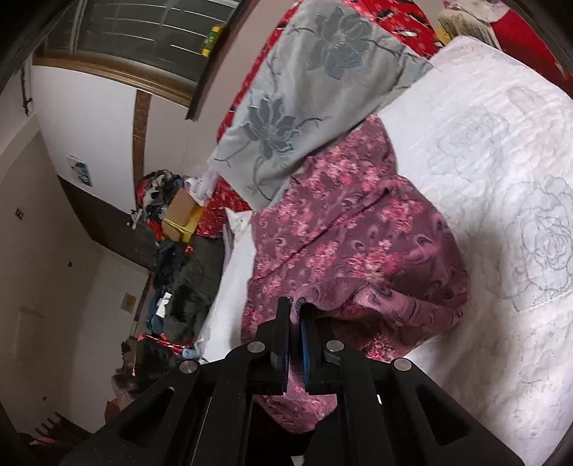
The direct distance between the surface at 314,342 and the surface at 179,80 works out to 116.1 centimeters.
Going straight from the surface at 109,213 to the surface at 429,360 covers 302.1 centimeters.
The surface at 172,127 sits 89.1 centimeters from the camera.
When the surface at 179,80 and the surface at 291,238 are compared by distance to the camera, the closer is the surface at 291,238.
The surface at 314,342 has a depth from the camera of 8.1 centimeters.
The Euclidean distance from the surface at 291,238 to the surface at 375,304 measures 29.3 centimeters.
